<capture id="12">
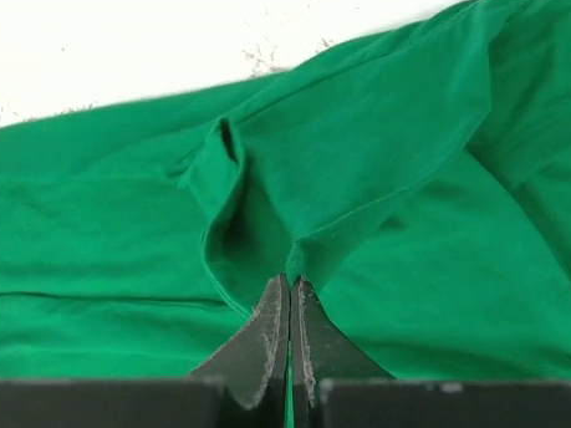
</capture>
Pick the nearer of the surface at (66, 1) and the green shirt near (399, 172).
the green shirt near (399, 172)
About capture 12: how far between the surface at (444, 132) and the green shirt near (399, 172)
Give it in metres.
0.029 metres
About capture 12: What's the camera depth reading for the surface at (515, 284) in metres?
0.253 metres
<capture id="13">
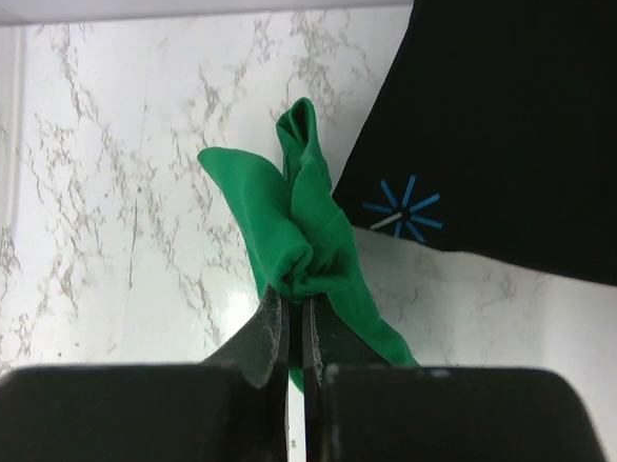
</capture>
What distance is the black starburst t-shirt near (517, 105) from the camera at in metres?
0.262 metres
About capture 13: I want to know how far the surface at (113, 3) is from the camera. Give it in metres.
0.394 metres
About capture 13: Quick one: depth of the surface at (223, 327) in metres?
0.376 metres
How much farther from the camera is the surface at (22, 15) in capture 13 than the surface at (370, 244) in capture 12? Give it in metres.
0.144 metres
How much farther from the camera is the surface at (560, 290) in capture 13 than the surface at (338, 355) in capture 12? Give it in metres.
0.239 metres
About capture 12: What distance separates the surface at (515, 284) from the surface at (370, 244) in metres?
0.081 metres
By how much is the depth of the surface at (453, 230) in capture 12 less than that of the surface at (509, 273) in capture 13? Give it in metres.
0.074 metres
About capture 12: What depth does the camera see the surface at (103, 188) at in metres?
0.374 metres
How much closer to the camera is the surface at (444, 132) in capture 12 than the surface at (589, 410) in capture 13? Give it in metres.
0.077 metres
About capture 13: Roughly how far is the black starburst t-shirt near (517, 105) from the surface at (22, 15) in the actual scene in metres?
0.490 metres
